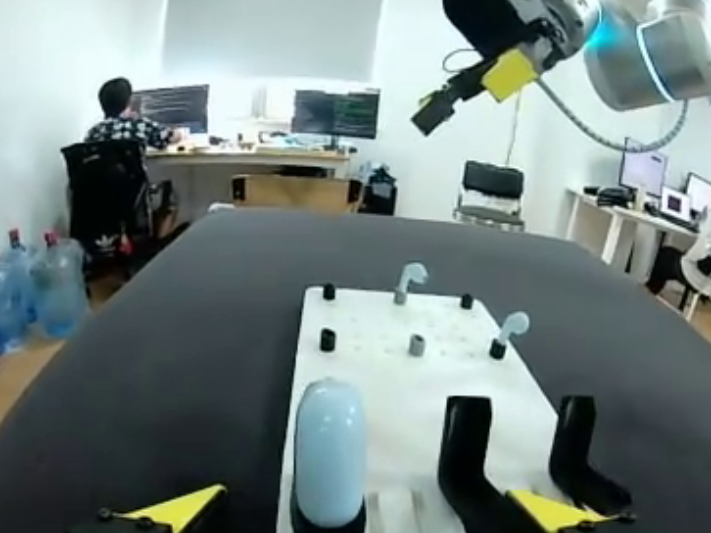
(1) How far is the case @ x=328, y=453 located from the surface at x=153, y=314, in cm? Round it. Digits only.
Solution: 25
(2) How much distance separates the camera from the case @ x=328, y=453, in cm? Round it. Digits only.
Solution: 12
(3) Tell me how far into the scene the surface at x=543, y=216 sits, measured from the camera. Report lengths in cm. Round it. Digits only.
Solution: 284
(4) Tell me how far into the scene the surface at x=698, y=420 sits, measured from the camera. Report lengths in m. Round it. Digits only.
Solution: 0.23
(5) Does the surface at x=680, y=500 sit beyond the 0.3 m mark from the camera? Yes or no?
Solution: no
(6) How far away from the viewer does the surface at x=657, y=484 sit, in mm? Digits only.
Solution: 168
